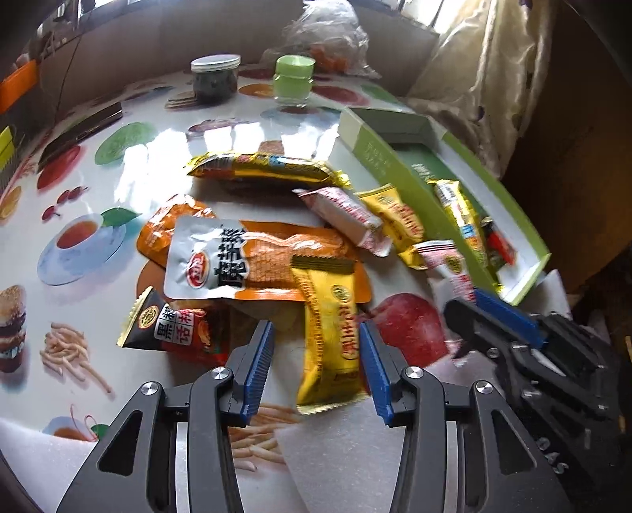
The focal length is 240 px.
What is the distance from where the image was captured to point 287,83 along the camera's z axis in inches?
9.73

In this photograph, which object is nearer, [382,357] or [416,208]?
[382,357]

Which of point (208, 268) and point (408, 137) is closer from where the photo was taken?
point (208, 268)

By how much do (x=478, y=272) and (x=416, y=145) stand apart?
0.681 ft

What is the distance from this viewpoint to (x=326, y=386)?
104 mm

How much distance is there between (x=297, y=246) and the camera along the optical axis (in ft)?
0.476

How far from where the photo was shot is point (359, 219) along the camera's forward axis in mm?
152

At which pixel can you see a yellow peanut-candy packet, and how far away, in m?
[332,336], 0.111 m

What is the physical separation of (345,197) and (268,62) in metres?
0.421

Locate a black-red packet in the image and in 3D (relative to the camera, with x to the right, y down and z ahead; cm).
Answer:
[174,332], at (-6.5, 3.1, 9.7)

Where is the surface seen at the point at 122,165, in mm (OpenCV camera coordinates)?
(-192, -100, 171)

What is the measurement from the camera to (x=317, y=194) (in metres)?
0.159

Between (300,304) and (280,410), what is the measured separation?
0.061 metres

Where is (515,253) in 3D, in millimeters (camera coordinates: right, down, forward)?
(212, -12, 191)

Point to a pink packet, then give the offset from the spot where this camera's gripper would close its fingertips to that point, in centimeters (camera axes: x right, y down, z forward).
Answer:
(344, 213), offset (2.0, -6.8, 2.4)

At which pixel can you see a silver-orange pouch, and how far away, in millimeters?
(237, 261), 127 millimeters

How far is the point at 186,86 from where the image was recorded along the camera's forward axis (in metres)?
0.282

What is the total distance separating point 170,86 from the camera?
0.284m

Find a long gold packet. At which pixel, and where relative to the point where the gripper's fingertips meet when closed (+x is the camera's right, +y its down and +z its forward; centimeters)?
(265, 170), offset (-3.5, -10.4, 3.6)

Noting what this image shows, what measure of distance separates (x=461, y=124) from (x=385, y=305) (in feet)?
2.097

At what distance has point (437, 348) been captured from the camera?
0.462ft

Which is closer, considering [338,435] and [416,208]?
[338,435]
